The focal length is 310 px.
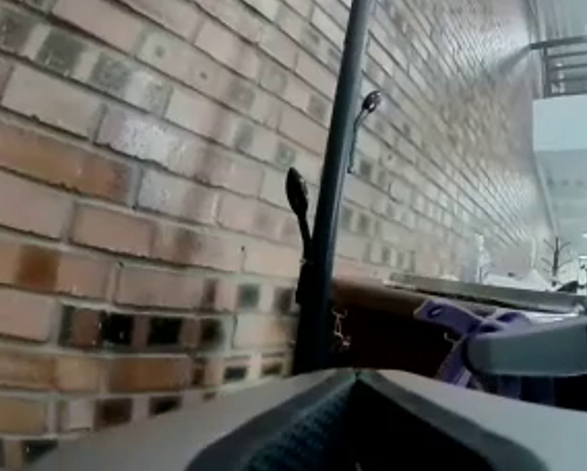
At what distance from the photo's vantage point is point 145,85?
1.276 feet

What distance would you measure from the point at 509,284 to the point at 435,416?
0.778m

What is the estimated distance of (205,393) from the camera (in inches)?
18.81

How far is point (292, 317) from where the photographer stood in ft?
1.929

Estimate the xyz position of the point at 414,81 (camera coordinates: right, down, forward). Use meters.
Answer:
(0.357, -0.475, 0.839)

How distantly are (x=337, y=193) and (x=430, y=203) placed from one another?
0.769 m

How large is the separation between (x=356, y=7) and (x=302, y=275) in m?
0.322

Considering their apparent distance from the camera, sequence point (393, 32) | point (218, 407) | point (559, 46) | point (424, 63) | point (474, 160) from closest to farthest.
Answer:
point (218, 407) → point (393, 32) → point (424, 63) → point (474, 160) → point (559, 46)

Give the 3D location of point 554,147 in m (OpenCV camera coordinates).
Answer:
(2.706, -0.918, 2.479)

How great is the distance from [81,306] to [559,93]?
4.538 m

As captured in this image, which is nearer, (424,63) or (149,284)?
(149,284)

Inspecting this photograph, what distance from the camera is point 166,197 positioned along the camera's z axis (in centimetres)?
42.5

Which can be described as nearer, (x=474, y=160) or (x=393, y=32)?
(x=393, y=32)

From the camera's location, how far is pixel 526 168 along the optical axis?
227.3cm

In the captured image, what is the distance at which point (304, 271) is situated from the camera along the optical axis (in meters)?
0.291

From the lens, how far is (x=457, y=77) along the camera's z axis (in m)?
1.081

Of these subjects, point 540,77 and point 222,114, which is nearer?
point 222,114

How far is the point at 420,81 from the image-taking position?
865 millimetres

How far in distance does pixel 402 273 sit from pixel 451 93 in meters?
0.759

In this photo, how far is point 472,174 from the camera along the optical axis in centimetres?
122.3

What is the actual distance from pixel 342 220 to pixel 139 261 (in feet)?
1.325

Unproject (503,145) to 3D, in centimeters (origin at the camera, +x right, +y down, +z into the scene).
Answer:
(130.4, -56.8, 162.9)

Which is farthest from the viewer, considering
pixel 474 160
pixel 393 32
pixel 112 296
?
pixel 474 160
